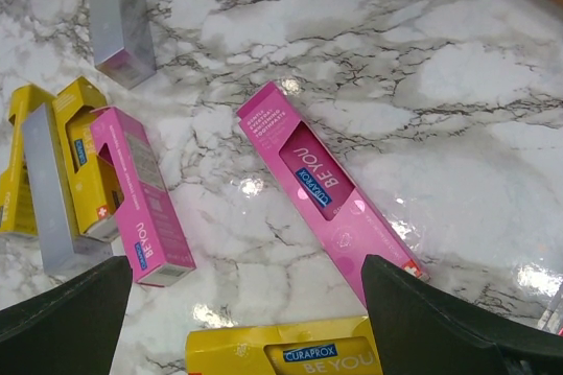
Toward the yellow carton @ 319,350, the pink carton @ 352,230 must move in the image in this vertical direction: down.
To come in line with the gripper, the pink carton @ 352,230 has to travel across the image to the left.
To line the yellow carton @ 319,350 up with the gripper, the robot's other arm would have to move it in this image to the left.
